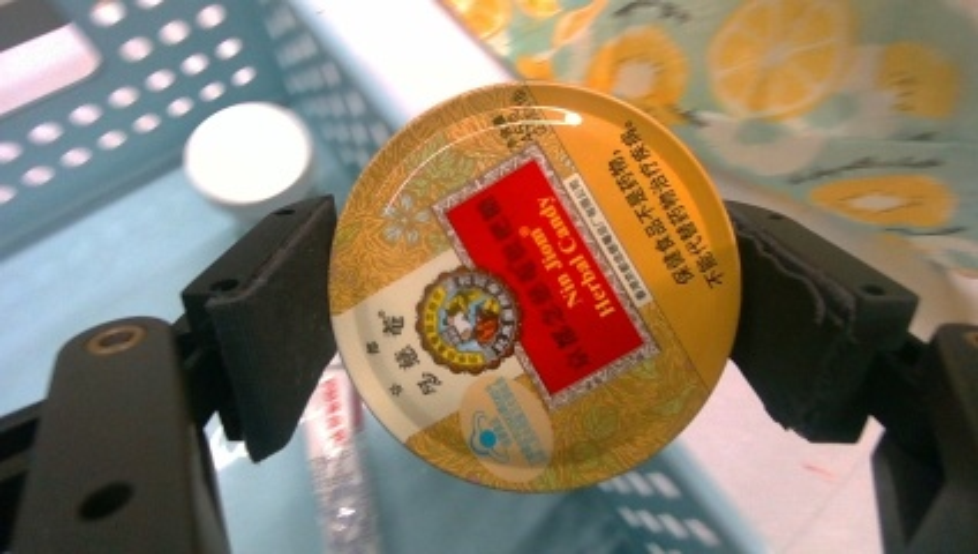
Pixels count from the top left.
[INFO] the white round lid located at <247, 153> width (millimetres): 41
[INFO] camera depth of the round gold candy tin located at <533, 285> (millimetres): 78
